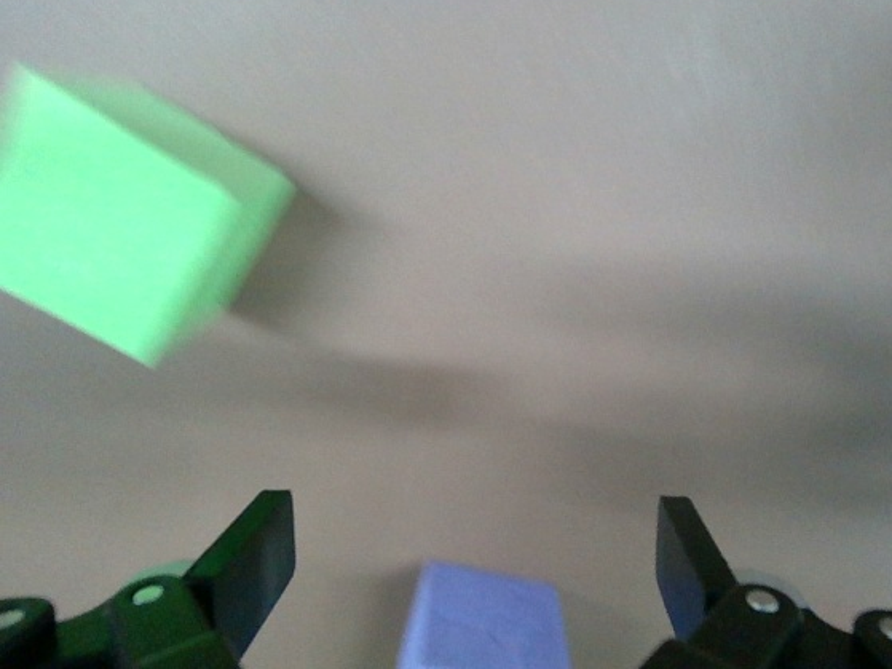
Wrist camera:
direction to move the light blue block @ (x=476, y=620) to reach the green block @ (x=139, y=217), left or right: left
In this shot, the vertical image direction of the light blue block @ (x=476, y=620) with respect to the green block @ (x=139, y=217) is down.
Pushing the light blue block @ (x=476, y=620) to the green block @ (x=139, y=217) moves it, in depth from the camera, closer
